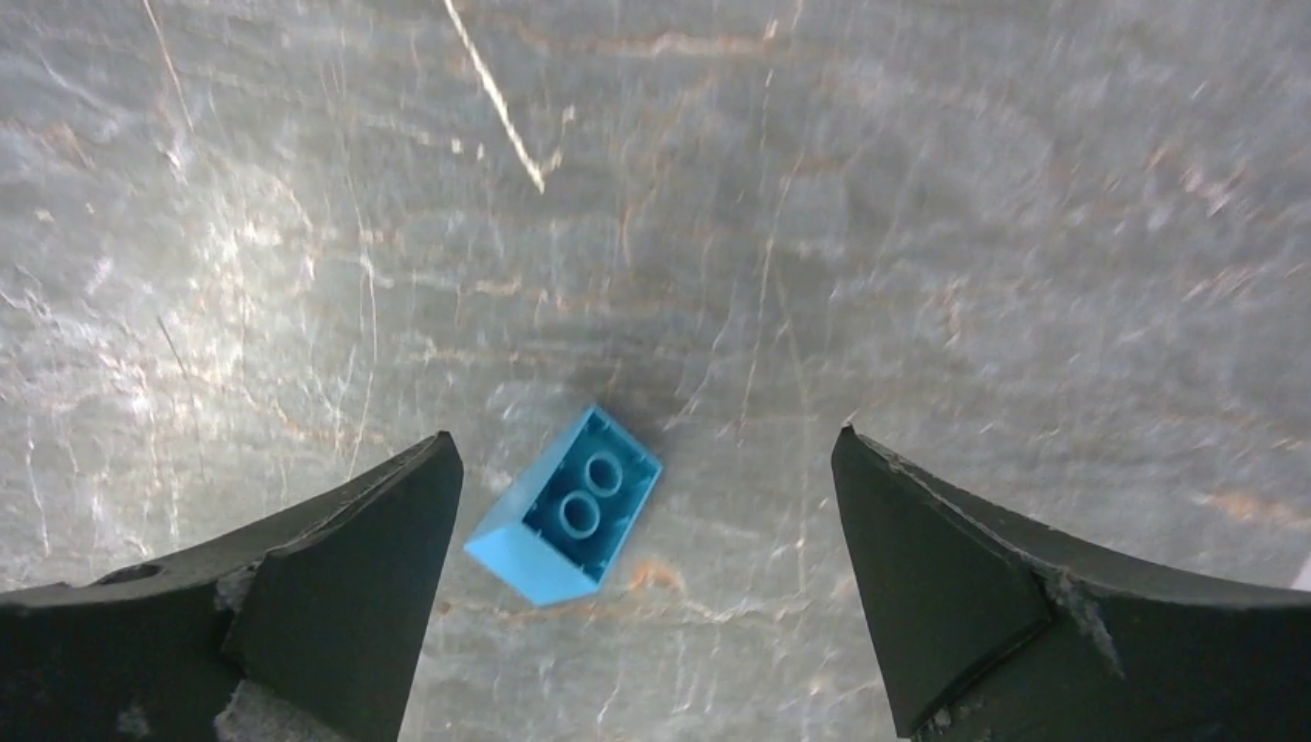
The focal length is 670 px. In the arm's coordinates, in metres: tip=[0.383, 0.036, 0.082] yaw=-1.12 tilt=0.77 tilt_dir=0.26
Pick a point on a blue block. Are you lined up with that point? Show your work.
Blue block: pixel (548, 537)
Going straight down, the gripper lands at: (609, 395)
Error right in the image ~ -0.021 m
Error up in the image ~ -0.035 m
Image right, in the arm's axes = (cos(yaw), sin(yaw)) = (cos(-1.12), sin(-1.12)) = (0.436, -0.900)
Image up, in the arm's axes = (-sin(yaw), cos(yaw)) = (0.900, 0.436)
Move = error right * image right + error up * image up = -0.021 * (0.436, -0.900) + (-0.035) * (0.900, 0.436) = (-0.041, 0.004) m
Goal = tip + move = (0.383, 0.036) + (-0.041, 0.004) = (0.342, 0.040) m
Length of the move = sqrt((-0.041)**2 + 0.004**2) = 0.041 m
Lined up (within 0.02 m)? 0.041 >= 0.02, so no
